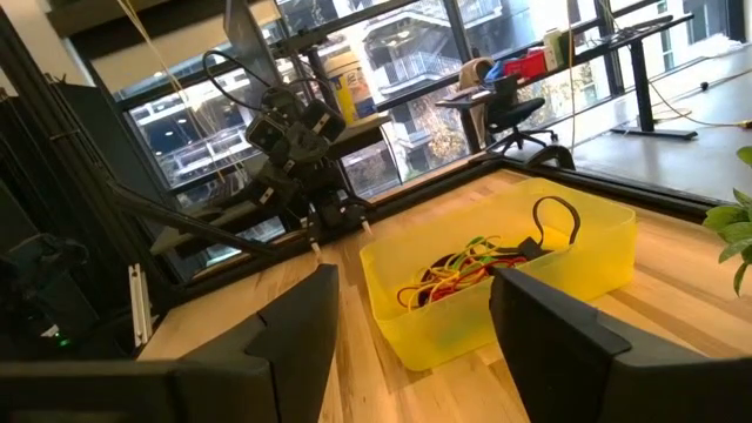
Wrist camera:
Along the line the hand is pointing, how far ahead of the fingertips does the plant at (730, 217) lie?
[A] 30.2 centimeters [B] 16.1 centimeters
[B]

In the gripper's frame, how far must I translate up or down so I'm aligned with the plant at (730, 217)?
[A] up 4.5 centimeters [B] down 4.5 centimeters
[B]

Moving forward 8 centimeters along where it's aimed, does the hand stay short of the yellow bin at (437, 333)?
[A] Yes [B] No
[A]

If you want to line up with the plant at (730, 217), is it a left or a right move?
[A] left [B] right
[B]

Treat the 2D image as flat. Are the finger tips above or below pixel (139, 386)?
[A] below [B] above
[B]

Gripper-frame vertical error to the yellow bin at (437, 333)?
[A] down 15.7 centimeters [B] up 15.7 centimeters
[A]

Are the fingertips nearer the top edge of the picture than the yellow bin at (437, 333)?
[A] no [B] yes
[B]

